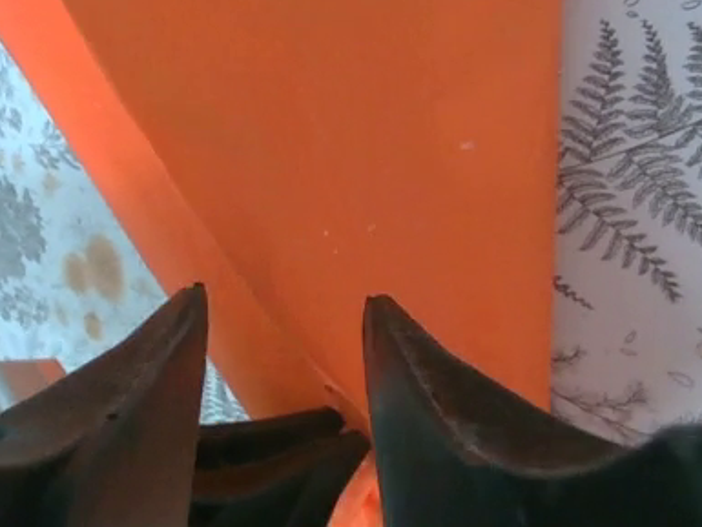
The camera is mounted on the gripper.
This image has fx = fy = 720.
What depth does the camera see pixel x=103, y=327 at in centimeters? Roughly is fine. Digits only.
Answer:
49
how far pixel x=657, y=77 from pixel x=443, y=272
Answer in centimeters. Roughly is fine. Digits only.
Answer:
9
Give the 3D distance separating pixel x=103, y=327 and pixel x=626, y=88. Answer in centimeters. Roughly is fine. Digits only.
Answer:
38
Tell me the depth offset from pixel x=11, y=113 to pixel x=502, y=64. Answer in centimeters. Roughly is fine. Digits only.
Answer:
-26
